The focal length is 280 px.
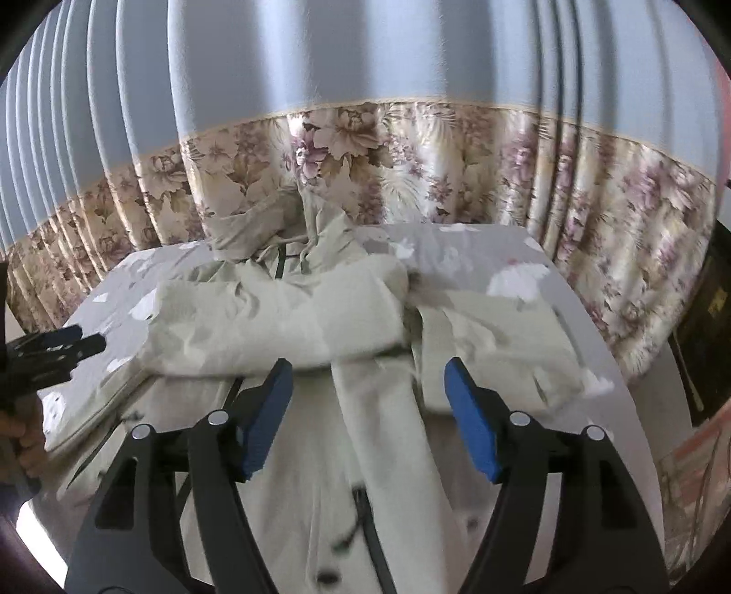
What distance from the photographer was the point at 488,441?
0.066 meters

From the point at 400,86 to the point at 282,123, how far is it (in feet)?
0.854

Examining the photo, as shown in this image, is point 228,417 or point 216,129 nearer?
point 228,417

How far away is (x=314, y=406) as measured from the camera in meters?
0.243

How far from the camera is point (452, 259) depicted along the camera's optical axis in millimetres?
418

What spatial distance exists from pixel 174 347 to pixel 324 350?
203mm

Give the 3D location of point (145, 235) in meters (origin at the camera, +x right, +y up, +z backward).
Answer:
(-0.646, 0.165, -0.626)

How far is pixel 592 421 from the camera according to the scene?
0.185 metres

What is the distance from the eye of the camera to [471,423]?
8.0 cm

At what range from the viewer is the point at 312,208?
42.0 cm

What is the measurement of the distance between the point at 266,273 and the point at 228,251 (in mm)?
82

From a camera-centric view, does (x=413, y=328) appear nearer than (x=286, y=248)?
Yes

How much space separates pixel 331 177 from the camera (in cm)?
55.4

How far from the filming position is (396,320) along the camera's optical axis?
24.9 centimetres

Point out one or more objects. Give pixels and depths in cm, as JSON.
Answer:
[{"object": "jacket", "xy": [283, 320], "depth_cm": 28.1}]

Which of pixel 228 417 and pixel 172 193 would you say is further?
pixel 172 193

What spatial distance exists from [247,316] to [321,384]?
12.1 cm

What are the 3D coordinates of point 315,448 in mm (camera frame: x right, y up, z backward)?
(-43, -133, -209)
